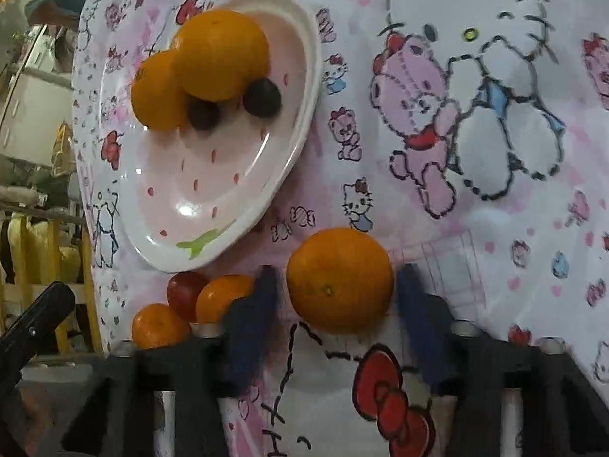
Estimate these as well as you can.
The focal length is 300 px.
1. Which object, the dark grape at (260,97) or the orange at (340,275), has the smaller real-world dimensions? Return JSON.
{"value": "dark grape"}
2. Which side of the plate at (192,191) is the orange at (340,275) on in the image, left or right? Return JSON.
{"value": "right"}
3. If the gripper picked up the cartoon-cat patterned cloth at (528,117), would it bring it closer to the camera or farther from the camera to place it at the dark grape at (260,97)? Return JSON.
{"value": "farther"}
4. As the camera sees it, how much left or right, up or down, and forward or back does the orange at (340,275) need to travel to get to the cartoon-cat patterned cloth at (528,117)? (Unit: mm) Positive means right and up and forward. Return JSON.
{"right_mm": 75, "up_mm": 60, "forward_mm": -5}
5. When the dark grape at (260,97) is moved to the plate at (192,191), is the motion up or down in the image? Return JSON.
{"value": "down"}
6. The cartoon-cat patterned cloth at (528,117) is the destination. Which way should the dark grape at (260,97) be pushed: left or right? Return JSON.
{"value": "right"}
